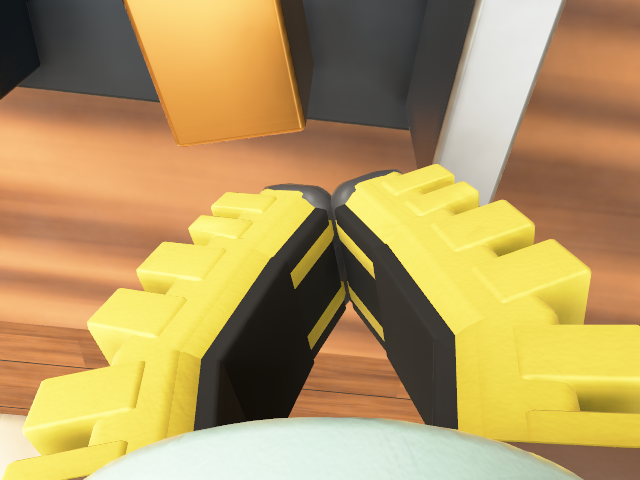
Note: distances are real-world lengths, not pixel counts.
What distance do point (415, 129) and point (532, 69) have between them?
5.2 centimetres

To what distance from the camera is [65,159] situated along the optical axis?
9.68 inches

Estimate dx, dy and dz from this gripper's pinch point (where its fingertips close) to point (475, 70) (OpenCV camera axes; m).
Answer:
(0.033, -0.045, 0.011)

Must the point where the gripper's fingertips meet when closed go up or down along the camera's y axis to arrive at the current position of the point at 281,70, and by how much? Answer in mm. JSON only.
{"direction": "up", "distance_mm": 50}

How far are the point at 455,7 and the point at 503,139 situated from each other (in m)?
0.036

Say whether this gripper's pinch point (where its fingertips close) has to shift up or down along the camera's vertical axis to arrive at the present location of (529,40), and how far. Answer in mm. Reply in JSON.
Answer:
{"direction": "up", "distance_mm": 51}

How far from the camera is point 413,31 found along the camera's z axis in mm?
186

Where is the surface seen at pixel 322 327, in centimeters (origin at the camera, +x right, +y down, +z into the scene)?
(0.1, 1.9, 11.6)

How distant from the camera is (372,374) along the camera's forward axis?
1.516 meters

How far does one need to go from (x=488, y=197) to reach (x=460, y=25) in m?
0.047

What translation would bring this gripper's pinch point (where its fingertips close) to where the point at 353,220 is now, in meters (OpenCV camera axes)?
(0.002, -0.009, -0.014)

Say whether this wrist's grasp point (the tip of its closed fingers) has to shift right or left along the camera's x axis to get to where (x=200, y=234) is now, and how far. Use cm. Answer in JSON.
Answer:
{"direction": "left", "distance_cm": 2.8}

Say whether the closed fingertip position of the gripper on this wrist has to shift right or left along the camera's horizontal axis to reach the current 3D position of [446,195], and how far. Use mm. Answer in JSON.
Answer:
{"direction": "right", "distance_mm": 19}

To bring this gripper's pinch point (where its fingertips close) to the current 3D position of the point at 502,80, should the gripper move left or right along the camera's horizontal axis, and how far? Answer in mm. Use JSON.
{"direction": "right", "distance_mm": 39}

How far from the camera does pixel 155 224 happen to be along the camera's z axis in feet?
0.877

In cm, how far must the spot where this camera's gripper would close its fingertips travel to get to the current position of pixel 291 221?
1.8

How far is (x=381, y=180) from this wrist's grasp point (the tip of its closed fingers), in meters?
0.020

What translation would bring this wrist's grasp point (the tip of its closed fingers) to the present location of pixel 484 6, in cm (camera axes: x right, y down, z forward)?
(3.2, -5.7, 0.2)

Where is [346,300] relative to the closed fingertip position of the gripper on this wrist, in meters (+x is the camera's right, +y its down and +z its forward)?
(0.002, 0.009, 0.008)

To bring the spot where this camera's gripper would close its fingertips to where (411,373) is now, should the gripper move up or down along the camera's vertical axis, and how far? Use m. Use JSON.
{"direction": "down", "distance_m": 0.019}
